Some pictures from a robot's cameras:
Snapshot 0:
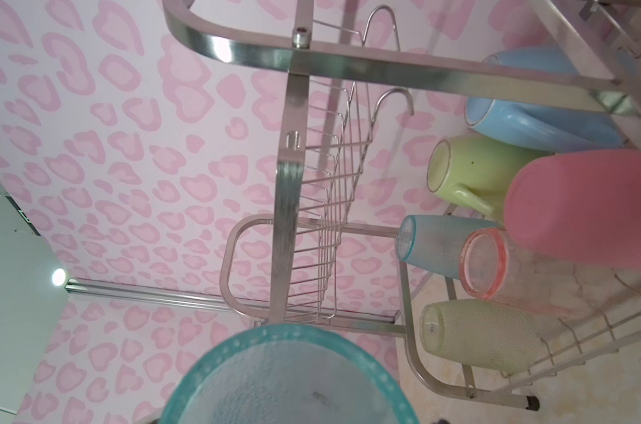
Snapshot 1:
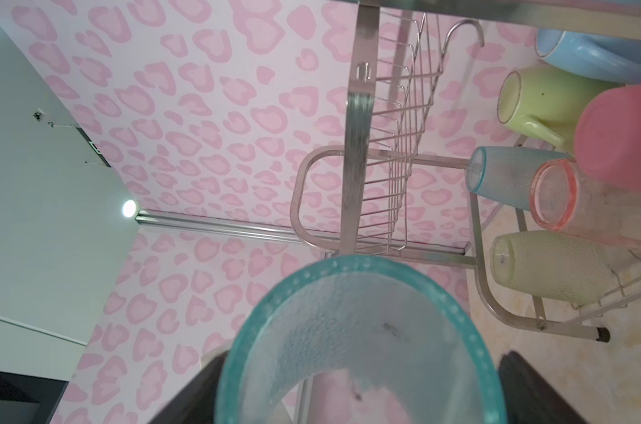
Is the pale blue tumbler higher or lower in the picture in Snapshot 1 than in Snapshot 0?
Higher.
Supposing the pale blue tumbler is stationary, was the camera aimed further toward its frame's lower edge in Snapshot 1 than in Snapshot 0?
Yes.
